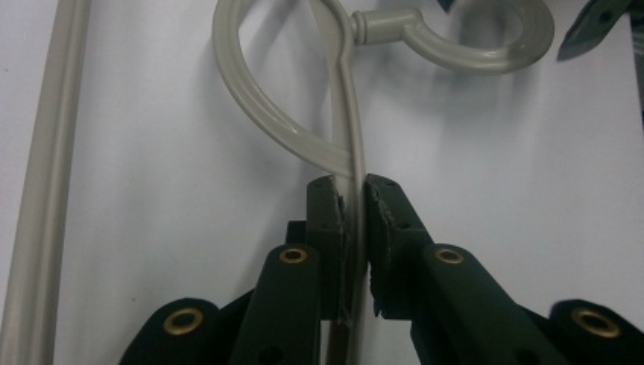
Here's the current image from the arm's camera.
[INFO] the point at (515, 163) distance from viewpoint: 14.0 centimetres
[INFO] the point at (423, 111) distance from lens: 14.8 centimetres
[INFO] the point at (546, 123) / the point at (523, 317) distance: 12.8 centimetres
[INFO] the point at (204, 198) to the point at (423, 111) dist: 10.0 centimetres
